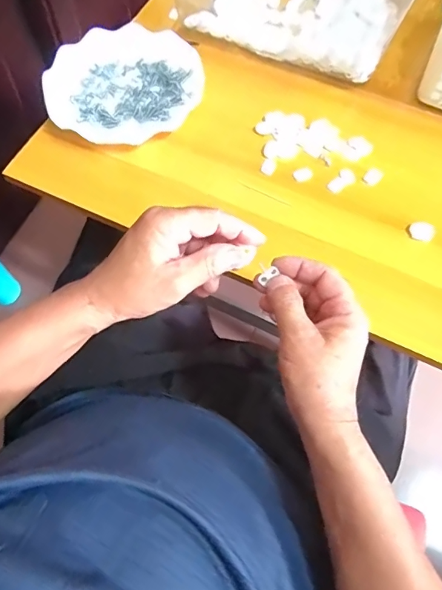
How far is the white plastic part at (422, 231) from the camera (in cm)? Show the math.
Edges: (406, 231), (435, 231)
Real span ~ 3.0 cm
Apparent span = 435 - 406 = 29 px
Focal length ~ 450 px
Distance from the camera = focal length * real span / apparent span = 450 * 3.0 / 29 = 46.6 cm
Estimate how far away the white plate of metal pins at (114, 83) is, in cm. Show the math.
Edges: (41, 83), (204, 83)
Real span ~ 19.8 cm
Apparent span = 204 - 41 = 163 px
Distance from the camera = focal length * real span / apparent span = 450 * 19.8 / 163 = 54.7 cm
